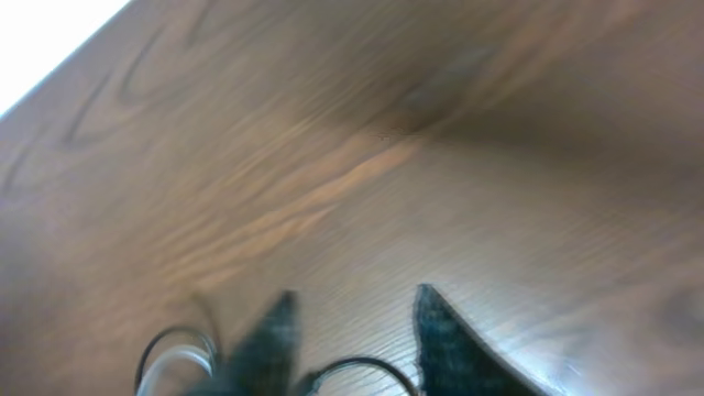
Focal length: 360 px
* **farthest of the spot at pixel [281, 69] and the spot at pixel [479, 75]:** the spot at pixel [281, 69]
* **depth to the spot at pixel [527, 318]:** 0.267 meters
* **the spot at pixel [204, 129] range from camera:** 0.369 meters
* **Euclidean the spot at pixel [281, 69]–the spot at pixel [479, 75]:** 0.186 meters
